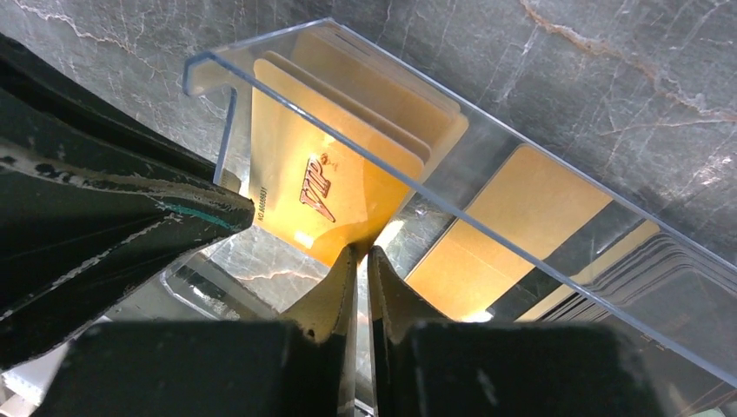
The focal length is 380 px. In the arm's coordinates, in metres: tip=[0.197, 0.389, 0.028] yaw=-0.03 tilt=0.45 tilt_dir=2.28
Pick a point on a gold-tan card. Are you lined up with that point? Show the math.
Gold-tan card: at (326, 195)
Where the gripper would land: (378, 225)
Gap right in the image ~ -0.011 m
Gap up in the image ~ 0.029 m
Image right, in the arm's axes = (cos(yaw), sin(yaw)) = (cos(-0.03), sin(-0.03)) = (1.000, -0.030)
Image up, in the arm's axes = (-sin(yaw), cos(yaw)) = (0.030, 1.000)
Move = gap right * image right + gap up * image up = -0.011 * (1.000, -0.030) + 0.029 * (0.030, 1.000) = (-0.010, 0.029) m
Goal = tip + move = (0.197, 0.389) + (-0.010, 0.029) = (0.187, 0.418) m
Length of the move = sqrt((-0.010)**2 + 0.029**2) = 0.031 m
Lined up (within 0.02 m)? 0.031 >= 0.02, so no
